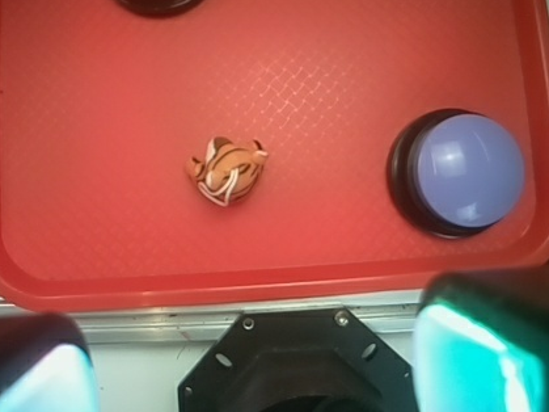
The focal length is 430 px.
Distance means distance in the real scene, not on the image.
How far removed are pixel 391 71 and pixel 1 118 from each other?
284mm

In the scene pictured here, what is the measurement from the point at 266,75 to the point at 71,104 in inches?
5.58

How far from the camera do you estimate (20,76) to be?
0.298m

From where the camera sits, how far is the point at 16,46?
0.298 m

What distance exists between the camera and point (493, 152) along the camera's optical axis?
27.2 cm

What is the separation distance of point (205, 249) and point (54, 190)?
0.115m

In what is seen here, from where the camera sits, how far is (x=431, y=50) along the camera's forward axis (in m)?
0.312

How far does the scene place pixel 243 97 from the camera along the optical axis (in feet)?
0.999

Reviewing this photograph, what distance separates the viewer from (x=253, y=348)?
284 mm

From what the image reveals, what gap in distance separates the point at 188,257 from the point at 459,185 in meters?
0.184

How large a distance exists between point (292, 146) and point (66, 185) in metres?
0.162

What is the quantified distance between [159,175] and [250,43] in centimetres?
11.5

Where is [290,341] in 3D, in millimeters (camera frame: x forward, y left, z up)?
(285, -10, -88)

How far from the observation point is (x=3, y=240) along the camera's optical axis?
29.3 centimetres

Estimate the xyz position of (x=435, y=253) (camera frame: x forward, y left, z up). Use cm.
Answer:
(30.6, -11.3, -3.4)

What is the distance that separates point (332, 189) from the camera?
1.000 feet

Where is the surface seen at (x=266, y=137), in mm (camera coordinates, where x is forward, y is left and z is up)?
(304, 5, 48)

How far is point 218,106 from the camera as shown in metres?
0.303
